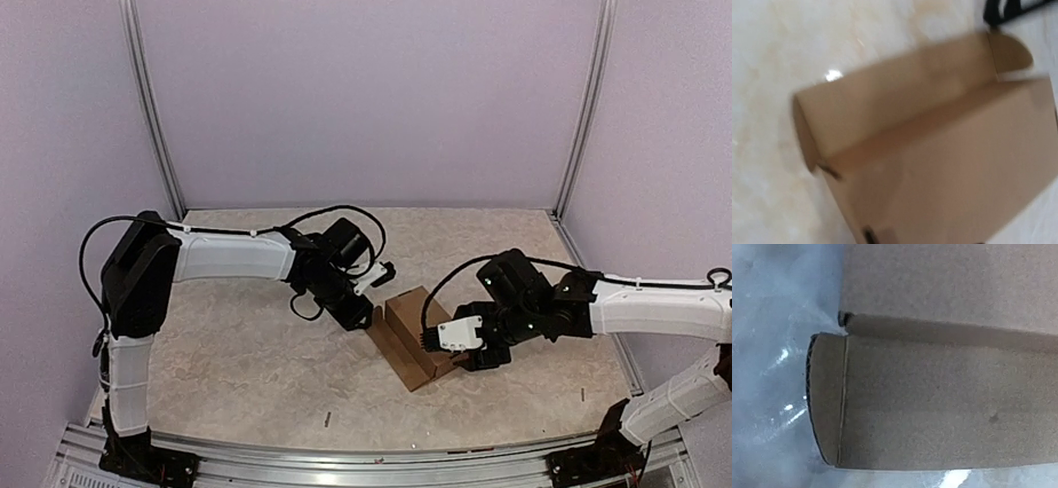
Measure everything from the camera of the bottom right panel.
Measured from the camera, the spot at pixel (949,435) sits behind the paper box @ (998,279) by 5.4 cm.
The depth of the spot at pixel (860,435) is 12.5 cm.
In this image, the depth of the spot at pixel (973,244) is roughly 7.6 cm.
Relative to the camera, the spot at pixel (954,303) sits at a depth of 7.6 cm.
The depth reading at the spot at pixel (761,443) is 12.2 cm.
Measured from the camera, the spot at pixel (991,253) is 7.7 cm away.
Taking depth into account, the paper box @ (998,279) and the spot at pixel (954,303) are 1.3 cm apart.
